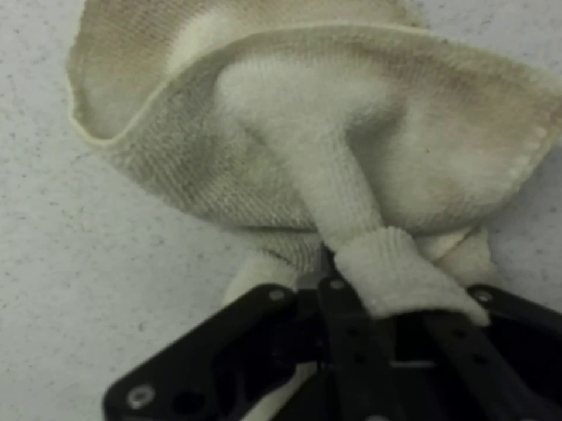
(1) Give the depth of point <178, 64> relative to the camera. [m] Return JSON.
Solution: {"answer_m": 0.153}
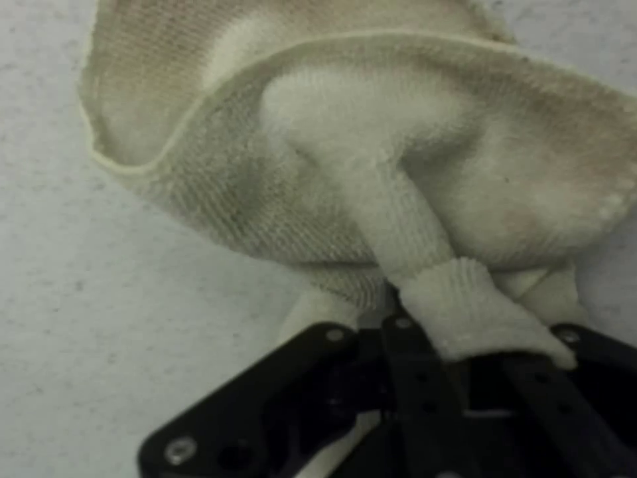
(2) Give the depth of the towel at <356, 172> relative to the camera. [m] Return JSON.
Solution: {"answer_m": 0.134}
